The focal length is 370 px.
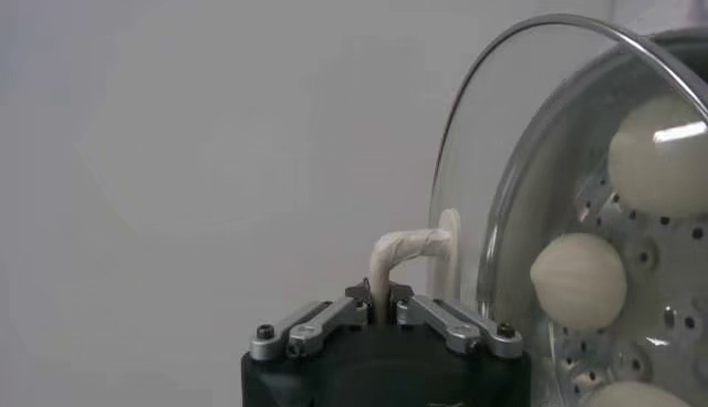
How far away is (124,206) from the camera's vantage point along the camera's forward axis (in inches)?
18.90

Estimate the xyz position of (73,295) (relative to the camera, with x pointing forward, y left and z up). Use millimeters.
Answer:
(473, 371, -119)

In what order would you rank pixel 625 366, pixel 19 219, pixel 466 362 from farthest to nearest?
1. pixel 19 219
2. pixel 625 366
3. pixel 466 362

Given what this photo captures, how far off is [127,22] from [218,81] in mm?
141

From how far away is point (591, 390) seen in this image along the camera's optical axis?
0.28 m

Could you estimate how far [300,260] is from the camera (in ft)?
1.64

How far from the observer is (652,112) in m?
0.21

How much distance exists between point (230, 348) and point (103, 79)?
1.304 ft

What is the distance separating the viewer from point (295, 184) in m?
0.50

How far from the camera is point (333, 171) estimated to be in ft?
1.65

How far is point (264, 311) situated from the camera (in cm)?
49.5

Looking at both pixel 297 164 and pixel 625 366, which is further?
pixel 297 164

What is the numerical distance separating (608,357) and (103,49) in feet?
2.13

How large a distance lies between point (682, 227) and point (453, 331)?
18.8 centimetres

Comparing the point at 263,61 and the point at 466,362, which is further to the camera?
the point at 263,61

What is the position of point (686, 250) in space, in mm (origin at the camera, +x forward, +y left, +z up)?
(226, -207, -28)

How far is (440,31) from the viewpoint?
0.51 metres
